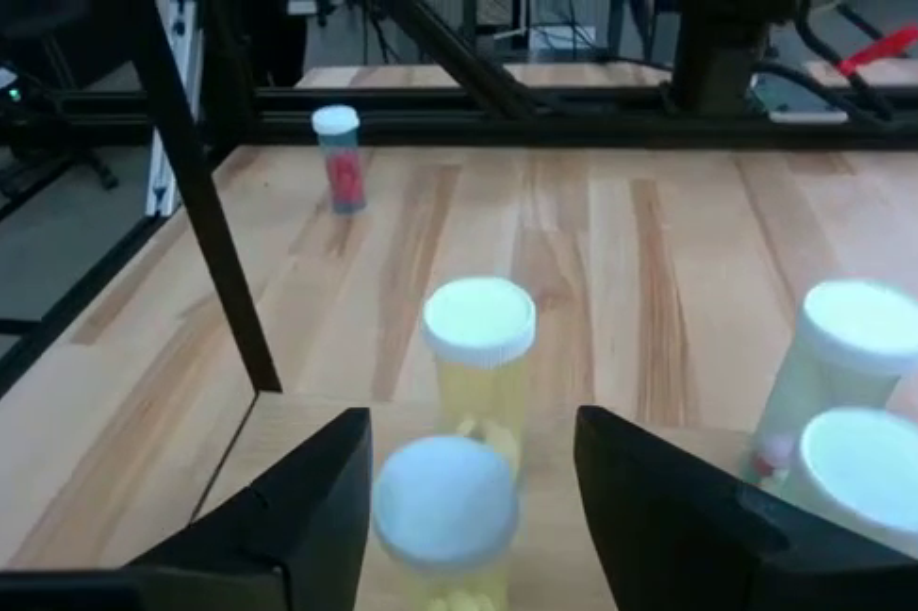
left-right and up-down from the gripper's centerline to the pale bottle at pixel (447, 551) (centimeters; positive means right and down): [-0.7, 1.2]
